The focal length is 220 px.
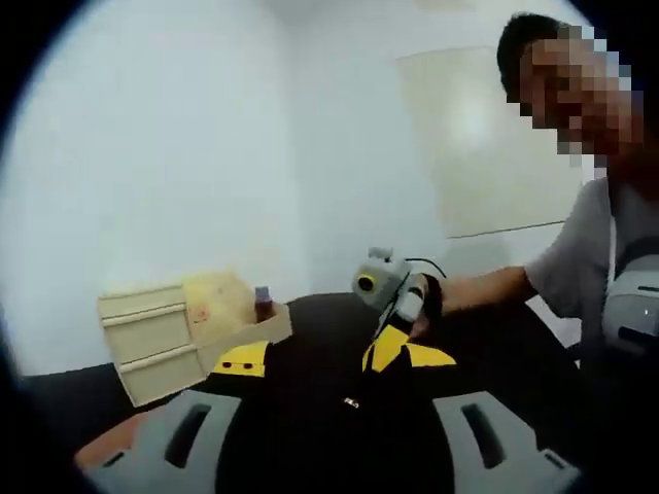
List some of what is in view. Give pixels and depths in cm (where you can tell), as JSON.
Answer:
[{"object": "drawer", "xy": [252, 334], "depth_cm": 33.7}, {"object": "table", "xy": [494, 340]}, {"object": "chest", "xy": [154, 340]}]

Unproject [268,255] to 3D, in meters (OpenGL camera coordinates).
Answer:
(-0.209, -0.027, -0.677)

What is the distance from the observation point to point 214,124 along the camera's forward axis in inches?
19.81

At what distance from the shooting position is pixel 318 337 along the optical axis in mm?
405

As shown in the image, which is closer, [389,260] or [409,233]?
[389,260]

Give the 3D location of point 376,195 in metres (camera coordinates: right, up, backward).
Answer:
(0.140, 0.171, -0.689)

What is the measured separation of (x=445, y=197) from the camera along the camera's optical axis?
587 mm

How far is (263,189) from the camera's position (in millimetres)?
675

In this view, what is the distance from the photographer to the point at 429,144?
0.588 metres

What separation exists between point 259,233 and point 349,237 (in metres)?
0.300

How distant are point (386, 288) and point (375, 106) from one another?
26.68 inches

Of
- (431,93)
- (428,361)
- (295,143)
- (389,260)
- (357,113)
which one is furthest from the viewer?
(295,143)

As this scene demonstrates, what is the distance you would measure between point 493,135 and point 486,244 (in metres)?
0.354

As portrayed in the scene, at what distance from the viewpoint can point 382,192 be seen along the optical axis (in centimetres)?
67.9

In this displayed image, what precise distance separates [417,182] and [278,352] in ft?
1.955

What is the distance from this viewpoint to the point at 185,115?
1.359 ft

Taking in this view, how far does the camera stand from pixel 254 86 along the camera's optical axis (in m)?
0.636

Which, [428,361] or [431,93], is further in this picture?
[431,93]
